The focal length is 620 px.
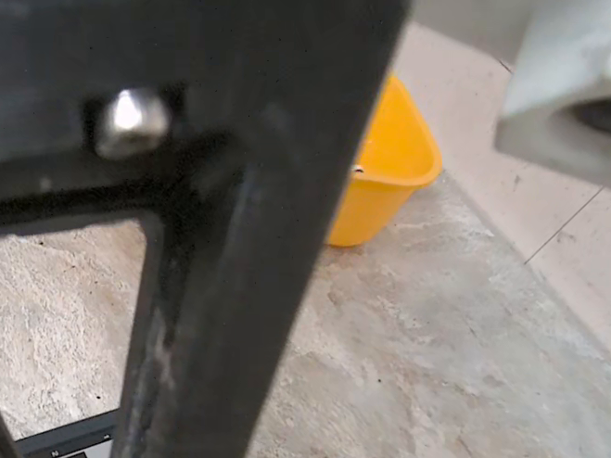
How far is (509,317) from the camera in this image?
52.7 cm

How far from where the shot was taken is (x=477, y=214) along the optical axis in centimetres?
64.1

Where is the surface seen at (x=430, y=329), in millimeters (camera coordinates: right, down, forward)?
(80, 68, 479)

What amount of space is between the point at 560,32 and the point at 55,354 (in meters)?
0.283

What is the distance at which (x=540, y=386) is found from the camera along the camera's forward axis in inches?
19.16

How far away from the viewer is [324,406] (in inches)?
15.13

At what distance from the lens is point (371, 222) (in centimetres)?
48.3

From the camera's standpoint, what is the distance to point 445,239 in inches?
22.27

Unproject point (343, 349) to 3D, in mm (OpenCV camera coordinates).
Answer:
(22, 74, 426)

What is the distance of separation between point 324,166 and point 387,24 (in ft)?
0.036

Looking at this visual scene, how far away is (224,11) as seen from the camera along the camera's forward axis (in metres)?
0.055

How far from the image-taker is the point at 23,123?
0.050 metres

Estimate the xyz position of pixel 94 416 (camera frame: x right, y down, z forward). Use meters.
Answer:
(-0.098, 0.082, 0.279)

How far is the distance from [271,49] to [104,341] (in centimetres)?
31.1

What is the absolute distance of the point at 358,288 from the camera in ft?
1.558
